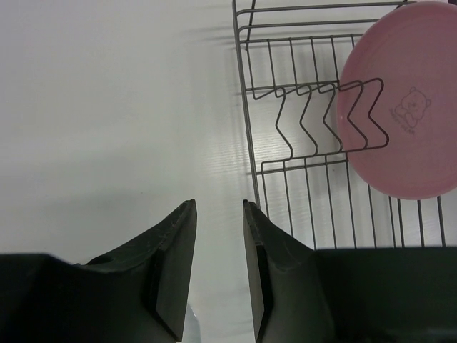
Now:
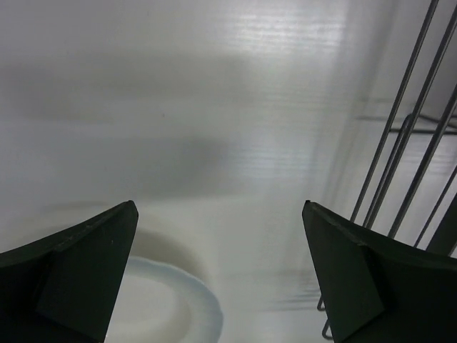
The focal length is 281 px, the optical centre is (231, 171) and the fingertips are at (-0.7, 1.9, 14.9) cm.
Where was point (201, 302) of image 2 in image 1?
[189, 327]
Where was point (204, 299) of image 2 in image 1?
[191, 324]
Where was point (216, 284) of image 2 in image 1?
[195, 310]
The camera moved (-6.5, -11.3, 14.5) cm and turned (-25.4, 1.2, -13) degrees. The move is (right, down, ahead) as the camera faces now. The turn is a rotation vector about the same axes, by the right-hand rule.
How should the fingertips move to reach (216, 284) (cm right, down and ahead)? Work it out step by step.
In image 1: (195, 310)
Lens distortion: small
Without the rotation = (195, 310) rotated by (25.4, -1.2, 13) degrees = (179, 166)
Shift in y = 166 - 284 = -118 px
Pixels from centre = 166 - 171 = -5 px
Depth = (focal length * move down - pixels from centre * move ahead) / shift = (281 * (-11.3) - (-5) * 14.5) / (-118) = (-3175.3 - (-72.5)) / (-118) = -3102.8 / (-118) = 26.3 cm
Right of the camera = (x - centre x) * depth / focal length = (216 - 231) * 26.3 / 281 = -1.4 cm
Down from the camera = (y - centre y) * depth / focal length = (284 - 171) * 26.3 / 281 = 10.6 cm
Offset = (right, down, depth) - fingertips = (-1.4, 10.6, 26.3) - (-0.7, 1.9, 14.9) = (-0.7, 8.7, 11.4) cm
Is that point where the fingertips would close? no
